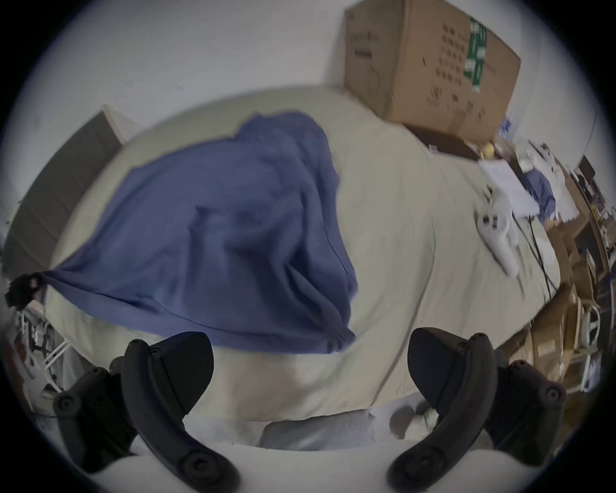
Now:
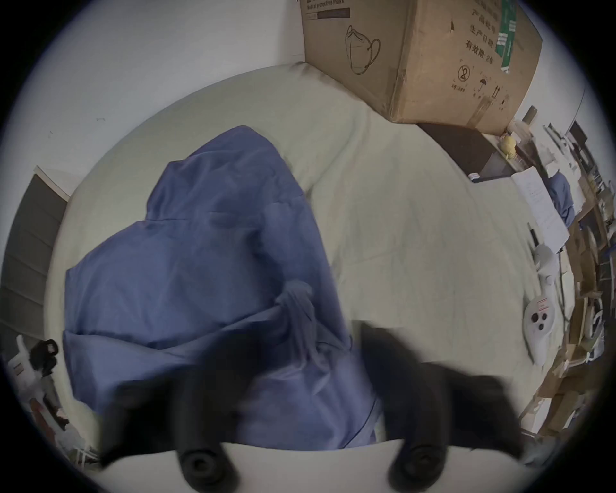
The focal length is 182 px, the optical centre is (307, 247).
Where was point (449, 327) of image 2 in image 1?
[396, 192]
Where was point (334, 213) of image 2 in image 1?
[338, 144]
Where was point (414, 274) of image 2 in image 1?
[374, 168]
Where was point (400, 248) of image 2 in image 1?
[368, 159]
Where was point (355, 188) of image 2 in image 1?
[350, 139]
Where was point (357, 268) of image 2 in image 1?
[344, 160]
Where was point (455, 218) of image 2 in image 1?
[408, 159]
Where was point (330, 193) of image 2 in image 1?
[338, 139]
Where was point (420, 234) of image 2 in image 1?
[381, 158]
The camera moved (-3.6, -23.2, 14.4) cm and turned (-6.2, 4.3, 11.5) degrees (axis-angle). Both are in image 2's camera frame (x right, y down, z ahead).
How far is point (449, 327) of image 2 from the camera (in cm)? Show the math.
Match in image 1: (396, 192)
Lens distortion: too large to triangulate
Estimated depth ≈ 13.6 cm
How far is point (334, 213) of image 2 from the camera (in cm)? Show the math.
Match in image 1: (338, 144)
Lens distortion: too large to triangulate
Estimated depth ≈ 18.7 cm
